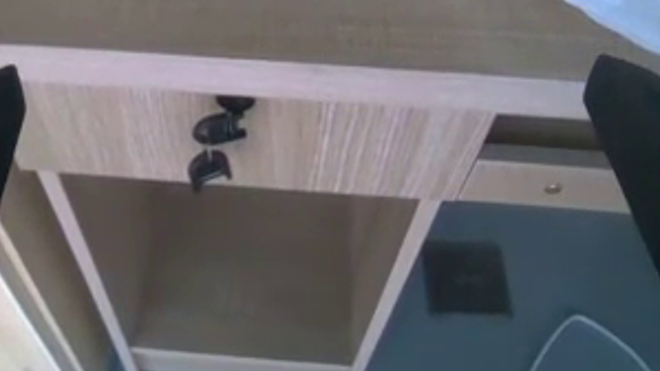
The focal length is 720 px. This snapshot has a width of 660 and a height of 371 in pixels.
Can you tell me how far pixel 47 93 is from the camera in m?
0.382

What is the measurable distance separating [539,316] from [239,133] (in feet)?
2.463

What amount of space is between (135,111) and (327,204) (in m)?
0.550

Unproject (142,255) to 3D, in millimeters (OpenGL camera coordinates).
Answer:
(-216, -82, -820)

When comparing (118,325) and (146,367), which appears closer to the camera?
(118,325)

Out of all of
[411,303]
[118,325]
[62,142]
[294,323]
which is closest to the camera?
[62,142]

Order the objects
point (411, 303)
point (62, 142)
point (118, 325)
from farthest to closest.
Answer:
point (411, 303), point (118, 325), point (62, 142)

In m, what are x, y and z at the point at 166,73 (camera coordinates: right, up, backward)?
(-0.080, 0.054, -0.345)

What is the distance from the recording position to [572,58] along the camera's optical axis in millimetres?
366

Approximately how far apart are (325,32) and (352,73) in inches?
1.06

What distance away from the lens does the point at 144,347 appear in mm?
818

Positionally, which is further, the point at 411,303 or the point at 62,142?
the point at 411,303

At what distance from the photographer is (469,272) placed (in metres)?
1.046

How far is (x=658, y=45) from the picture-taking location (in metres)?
0.346

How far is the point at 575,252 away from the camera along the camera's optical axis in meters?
1.091

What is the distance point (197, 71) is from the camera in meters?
0.346

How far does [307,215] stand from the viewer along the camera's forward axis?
0.921 meters

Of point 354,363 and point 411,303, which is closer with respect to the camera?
point 354,363

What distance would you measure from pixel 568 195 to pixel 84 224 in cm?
36.1

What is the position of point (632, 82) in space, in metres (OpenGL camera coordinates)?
(0.048, 0.017, -0.123)

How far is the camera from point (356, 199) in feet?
2.945

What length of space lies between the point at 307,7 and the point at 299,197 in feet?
1.880

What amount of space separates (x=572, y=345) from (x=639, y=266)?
170 millimetres
